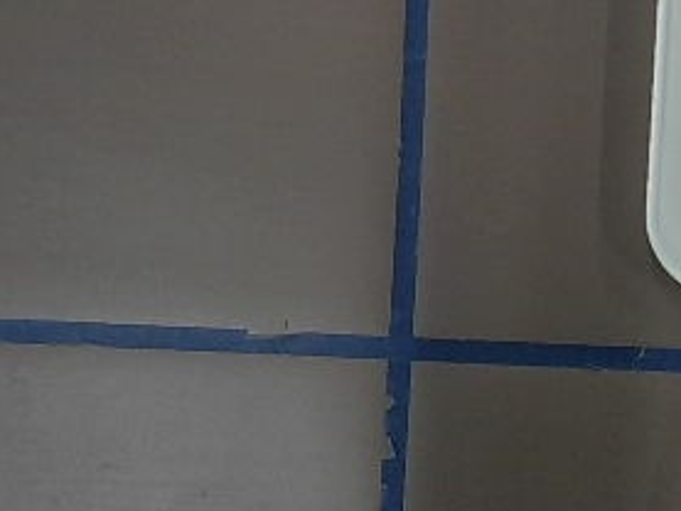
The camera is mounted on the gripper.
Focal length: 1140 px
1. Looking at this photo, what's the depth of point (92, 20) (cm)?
The depth is 47.9cm.
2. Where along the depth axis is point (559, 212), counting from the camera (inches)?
I'd estimate 18.6in.
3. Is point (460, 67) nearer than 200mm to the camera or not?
no
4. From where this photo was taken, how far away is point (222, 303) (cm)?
Roughly 47.9cm.
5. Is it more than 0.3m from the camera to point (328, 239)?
yes
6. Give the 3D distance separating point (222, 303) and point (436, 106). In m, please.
Straight line: 0.121m.
